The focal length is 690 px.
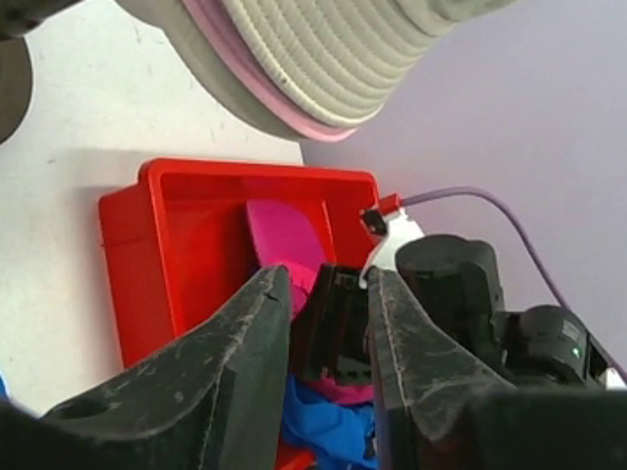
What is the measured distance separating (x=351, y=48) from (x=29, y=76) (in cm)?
34.0

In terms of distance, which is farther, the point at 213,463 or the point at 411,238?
the point at 411,238

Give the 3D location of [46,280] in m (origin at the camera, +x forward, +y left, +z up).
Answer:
(0.545, 0.204, -0.035)

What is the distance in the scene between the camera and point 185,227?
68.5 cm

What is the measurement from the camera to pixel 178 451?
0.223ft

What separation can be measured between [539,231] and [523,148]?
0.10 metres

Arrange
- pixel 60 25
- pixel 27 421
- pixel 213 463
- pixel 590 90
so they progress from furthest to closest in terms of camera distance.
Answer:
1. pixel 590 90
2. pixel 60 25
3. pixel 213 463
4. pixel 27 421

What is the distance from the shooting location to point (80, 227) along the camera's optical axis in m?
0.58

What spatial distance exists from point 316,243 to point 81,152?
0.33 meters

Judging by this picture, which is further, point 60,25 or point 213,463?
point 60,25

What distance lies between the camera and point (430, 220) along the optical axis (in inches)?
35.42

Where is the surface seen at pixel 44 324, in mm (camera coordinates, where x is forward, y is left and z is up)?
(536, 202, -67)

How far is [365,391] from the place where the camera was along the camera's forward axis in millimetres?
691

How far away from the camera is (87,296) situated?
0.57 m

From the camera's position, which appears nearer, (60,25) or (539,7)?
(60,25)

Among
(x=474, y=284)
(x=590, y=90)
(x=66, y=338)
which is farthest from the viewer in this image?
(x=590, y=90)

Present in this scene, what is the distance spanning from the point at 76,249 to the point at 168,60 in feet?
0.80

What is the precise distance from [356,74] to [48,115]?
35.8 cm

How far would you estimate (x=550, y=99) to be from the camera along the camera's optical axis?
81.3 centimetres

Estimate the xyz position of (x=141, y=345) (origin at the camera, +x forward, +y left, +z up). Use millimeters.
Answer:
(569, 137, -89)

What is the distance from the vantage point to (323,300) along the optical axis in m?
0.59

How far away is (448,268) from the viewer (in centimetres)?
48.6

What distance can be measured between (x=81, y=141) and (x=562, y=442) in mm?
611
